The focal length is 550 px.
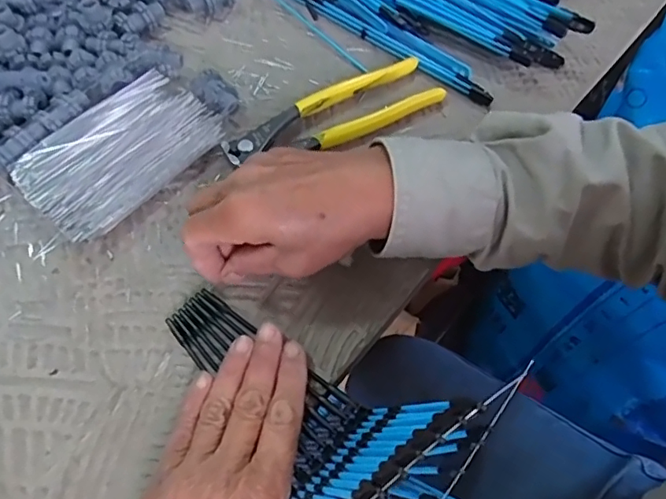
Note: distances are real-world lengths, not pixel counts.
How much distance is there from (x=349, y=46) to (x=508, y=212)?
0.221 m

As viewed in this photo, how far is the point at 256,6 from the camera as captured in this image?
18.27 inches

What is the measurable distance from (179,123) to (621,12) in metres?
0.367

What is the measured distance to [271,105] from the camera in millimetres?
411

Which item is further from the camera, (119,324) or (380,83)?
(380,83)

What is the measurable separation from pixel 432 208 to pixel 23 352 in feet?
0.800

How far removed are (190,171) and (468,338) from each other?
772 millimetres

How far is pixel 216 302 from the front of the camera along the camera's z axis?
327 mm

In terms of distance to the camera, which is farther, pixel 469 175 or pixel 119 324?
pixel 119 324

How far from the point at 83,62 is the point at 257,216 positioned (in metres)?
0.225

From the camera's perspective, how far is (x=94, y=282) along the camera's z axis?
13.23 inches

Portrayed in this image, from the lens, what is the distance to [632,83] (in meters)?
0.571

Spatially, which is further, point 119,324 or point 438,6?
point 438,6

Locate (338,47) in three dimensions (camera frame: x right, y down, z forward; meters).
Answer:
(0.004, -0.162, 0.438)

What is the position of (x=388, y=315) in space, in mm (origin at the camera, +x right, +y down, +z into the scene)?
(33, 39, 328)

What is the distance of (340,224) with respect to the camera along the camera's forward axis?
0.278 m

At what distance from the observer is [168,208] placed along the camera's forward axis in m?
0.364

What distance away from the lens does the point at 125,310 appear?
1.072ft

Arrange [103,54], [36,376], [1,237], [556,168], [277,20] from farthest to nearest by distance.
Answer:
[277,20] > [103,54] > [1,237] > [36,376] > [556,168]

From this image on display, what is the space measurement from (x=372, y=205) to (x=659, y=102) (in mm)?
437

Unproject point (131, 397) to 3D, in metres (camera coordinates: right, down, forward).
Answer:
(-0.111, 0.082, 0.302)

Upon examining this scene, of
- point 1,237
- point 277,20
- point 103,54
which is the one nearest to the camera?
point 1,237

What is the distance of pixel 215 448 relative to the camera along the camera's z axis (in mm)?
270
